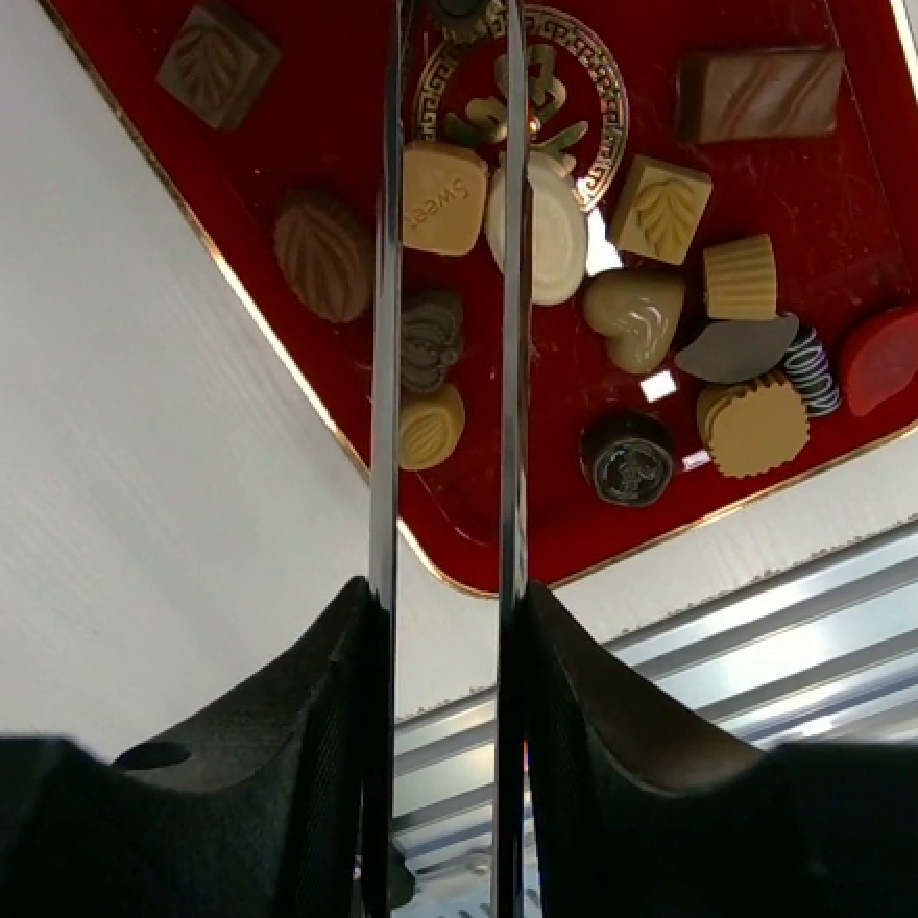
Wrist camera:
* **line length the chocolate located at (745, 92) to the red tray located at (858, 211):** 1.9 inches
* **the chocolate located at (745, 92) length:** 1.4 inches
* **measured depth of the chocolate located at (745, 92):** 7.5 inches
